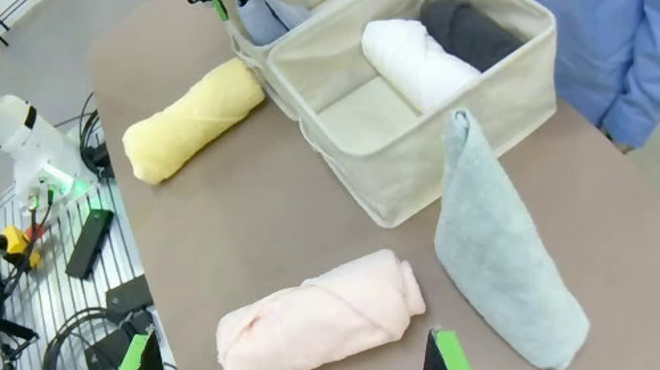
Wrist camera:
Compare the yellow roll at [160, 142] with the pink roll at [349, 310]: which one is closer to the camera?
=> That's the pink roll.
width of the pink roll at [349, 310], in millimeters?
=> 84 mm, roughly.
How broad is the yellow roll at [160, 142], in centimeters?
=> About 7.7 cm, judging by the image.
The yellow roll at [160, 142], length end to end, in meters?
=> It measures roughly 0.216 m.
